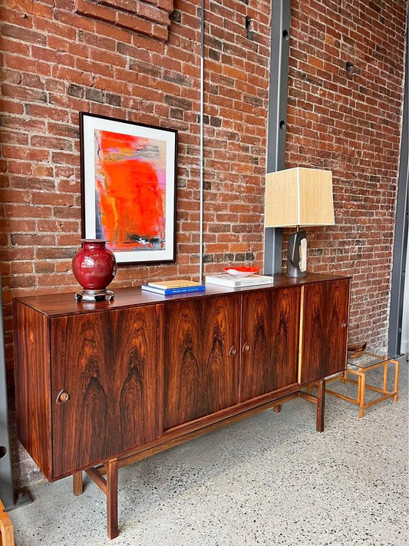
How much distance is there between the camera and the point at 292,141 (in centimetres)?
360

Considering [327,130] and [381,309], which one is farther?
[381,309]

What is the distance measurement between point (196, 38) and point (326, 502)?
298 centimetres

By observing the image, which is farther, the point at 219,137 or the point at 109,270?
the point at 219,137

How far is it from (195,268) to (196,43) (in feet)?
5.01

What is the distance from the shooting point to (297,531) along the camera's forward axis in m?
2.08

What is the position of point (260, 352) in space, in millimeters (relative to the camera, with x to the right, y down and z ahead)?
(348, 490, 2605)

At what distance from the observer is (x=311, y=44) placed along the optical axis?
3668mm

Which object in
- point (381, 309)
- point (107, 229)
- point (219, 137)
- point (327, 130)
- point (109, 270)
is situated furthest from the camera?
point (381, 309)

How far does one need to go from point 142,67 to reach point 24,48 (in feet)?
2.30

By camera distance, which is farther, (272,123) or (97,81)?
(272,123)

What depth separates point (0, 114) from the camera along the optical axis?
208 cm

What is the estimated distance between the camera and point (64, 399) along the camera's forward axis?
1.79 meters

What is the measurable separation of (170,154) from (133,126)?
1.02 feet

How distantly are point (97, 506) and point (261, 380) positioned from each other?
3.83 feet

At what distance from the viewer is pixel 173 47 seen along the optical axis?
8.91ft

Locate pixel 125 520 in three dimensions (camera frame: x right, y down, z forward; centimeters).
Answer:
(-40, 126, 215)

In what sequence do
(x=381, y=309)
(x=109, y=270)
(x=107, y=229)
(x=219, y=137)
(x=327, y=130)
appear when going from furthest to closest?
(x=381, y=309) → (x=327, y=130) → (x=219, y=137) → (x=107, y=229) → (x=109, y=270)

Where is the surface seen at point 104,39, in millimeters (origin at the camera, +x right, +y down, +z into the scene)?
(-568, -1329, 2393)

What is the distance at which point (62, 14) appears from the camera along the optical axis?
2229 millimetres

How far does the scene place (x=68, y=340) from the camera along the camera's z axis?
1773mm

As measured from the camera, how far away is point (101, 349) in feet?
6.17

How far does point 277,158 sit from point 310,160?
22.1 inches
